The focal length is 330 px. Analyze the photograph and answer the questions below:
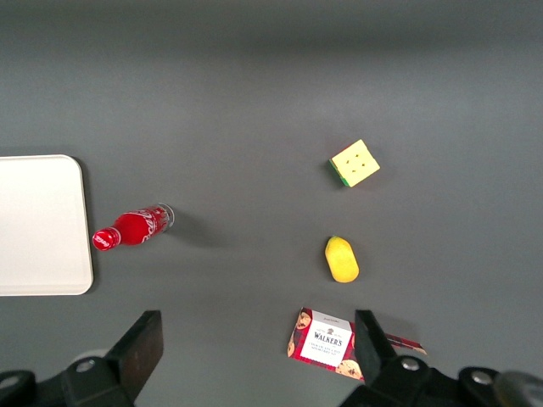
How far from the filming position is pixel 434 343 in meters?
0.615

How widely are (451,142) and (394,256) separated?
0.745 feet

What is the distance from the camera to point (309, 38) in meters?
0.562

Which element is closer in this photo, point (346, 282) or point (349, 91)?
point (349, 91)

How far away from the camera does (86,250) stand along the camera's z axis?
61.4cm

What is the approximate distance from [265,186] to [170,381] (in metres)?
0.430

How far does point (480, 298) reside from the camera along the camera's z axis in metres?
0.602

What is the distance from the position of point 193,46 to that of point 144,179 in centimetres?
25.2

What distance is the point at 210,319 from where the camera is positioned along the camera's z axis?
623 mm

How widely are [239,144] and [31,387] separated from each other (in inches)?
20.39

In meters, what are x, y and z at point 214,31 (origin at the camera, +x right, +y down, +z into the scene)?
(-0.106, -0.300, 0.565)

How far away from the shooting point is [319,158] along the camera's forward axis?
583mm

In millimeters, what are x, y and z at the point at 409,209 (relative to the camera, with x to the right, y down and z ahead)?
(242, 11, 589)

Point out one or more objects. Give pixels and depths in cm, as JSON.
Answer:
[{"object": "bottle", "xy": [135, 228], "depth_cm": 47.9}, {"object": "tray", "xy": [37, 225], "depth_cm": 61.1}]

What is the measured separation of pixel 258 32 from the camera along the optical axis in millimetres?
563

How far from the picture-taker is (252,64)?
1.868 feet

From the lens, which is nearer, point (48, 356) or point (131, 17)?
point (131, 17)
